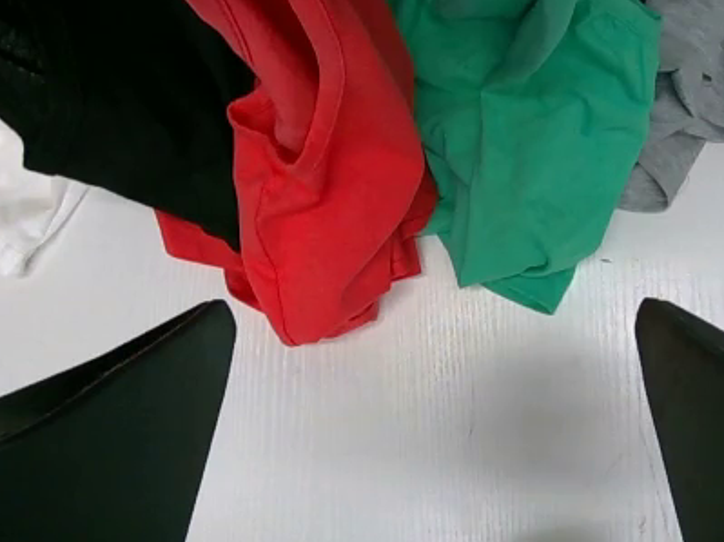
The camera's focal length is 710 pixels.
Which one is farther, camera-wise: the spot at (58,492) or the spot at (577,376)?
the spot at (577,376)
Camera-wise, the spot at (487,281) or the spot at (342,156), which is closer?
the spot at (342,156)
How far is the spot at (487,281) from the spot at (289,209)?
12 cm
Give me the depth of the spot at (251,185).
37 cm
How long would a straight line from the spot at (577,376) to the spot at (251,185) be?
20 cm
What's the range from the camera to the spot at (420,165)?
33 cm
